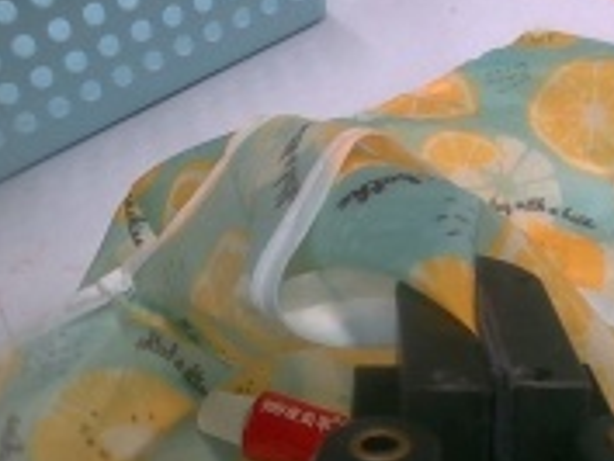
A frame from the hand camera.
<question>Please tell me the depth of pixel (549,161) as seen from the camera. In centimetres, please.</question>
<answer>27.8 cm</answer>
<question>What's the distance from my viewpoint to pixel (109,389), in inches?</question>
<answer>8.5 in</answer>
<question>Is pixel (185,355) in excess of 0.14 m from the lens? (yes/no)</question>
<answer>yes</answer>
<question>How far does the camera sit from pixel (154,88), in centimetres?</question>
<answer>35.2 cm</answer>
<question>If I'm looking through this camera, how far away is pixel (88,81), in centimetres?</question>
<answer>33.3 cm</answer>
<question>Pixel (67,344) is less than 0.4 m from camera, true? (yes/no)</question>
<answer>yes</answer>
